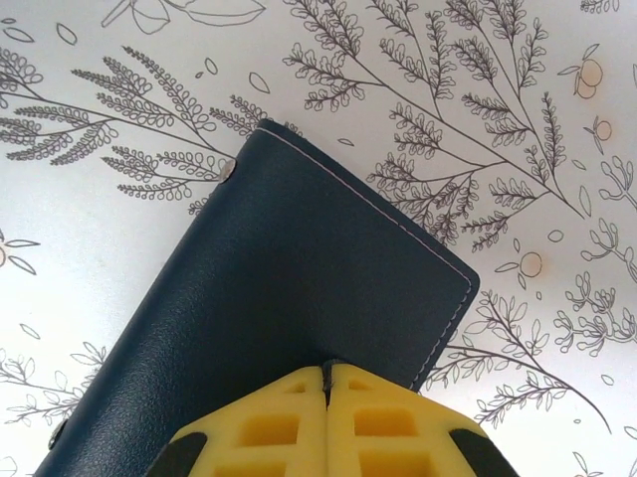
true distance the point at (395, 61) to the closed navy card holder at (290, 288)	2.9 in.
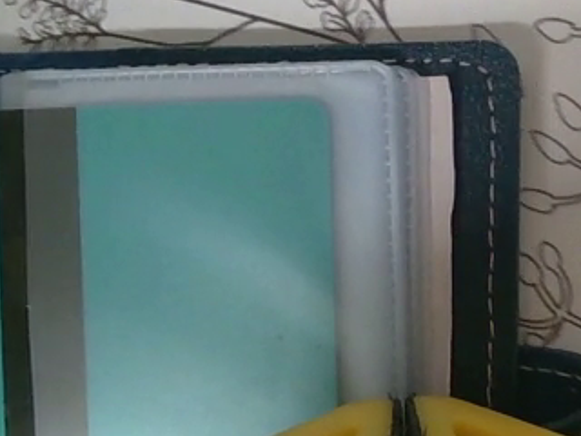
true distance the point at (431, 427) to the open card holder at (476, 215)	1.1 in.
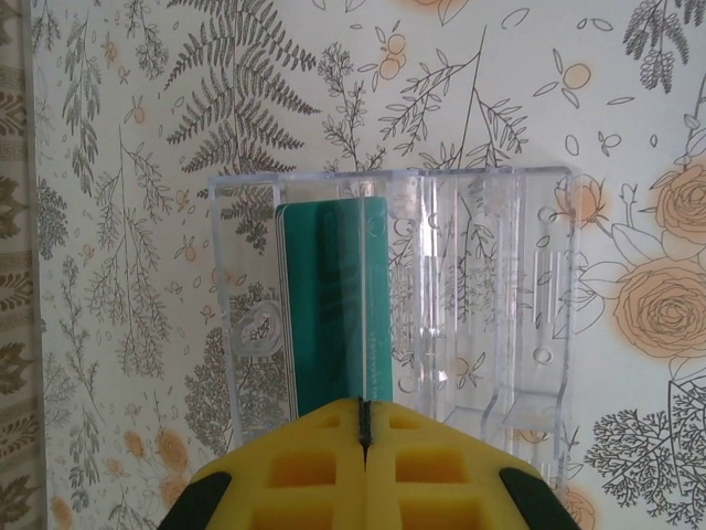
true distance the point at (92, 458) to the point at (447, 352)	12.4 in.
